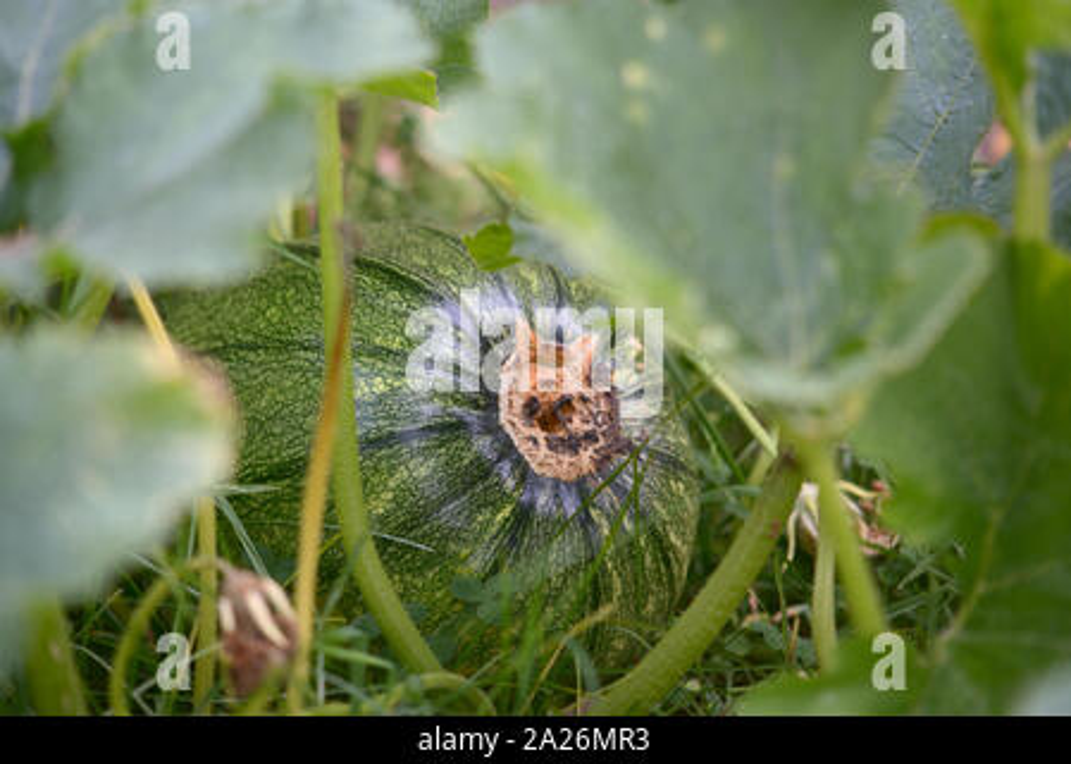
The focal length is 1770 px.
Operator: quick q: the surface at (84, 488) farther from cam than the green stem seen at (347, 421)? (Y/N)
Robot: N
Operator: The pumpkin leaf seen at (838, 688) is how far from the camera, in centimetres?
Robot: 67.2 centimetres
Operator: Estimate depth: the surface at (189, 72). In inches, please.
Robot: 23.8 inches
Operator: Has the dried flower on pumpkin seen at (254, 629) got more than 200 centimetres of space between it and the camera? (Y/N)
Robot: N
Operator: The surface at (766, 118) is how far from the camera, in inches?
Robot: 24.4 inches
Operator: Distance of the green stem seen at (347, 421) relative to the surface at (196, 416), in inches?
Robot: 10.1 inches
